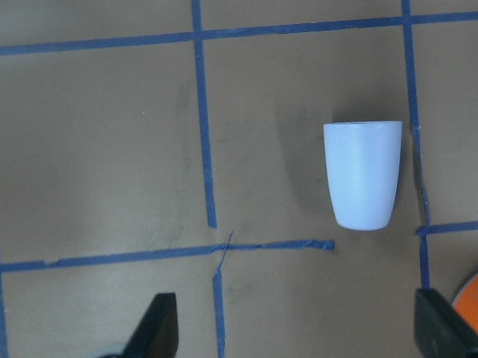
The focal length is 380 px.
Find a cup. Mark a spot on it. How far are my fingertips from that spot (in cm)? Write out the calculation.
Where the fingertips would meet: pixel (293, 299), depth ≈ 16.0 cm
Cup: pixel (363, 150), depth ≈ 36.5 cm
Forward = object depth - fingertip depth = 36.5 - 16.0 = 20.5 cm
Right of the fingertips ≈ 8.2 cm
Down from the fingertips ≈ -6.7 cm
Distance = √(forward² + right² + down²) = √(20.5² + 8.2² + (-6.7)²) = 23.1 cm
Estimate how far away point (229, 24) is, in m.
0.427
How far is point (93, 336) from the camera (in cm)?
42.9
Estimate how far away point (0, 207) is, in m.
0.423
